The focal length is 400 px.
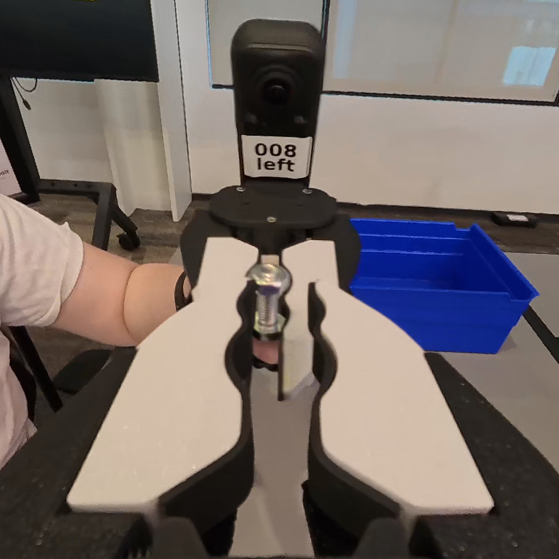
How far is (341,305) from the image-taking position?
0.109m

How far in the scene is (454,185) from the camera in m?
2.939

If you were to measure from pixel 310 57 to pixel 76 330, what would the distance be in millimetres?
387

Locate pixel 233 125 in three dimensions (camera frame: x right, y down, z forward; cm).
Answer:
(-31.4, -101.8, 283.4)

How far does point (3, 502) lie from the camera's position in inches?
2.33

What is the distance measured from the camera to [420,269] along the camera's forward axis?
2.203ft

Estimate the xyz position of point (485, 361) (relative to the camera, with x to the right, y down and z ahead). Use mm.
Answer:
(266, 110, 506)

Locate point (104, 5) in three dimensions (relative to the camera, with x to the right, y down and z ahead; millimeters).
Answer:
(-580, -888, 1416)

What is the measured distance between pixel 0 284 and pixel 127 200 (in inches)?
102.06

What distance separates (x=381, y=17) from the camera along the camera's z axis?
2.577 m

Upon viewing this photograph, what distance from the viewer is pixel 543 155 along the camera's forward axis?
2815 millimetres

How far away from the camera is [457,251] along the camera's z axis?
65.6 centimetres

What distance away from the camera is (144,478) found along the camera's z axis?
6.3 cm

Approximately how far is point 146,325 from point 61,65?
1464 millimetres

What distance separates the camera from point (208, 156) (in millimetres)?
2931
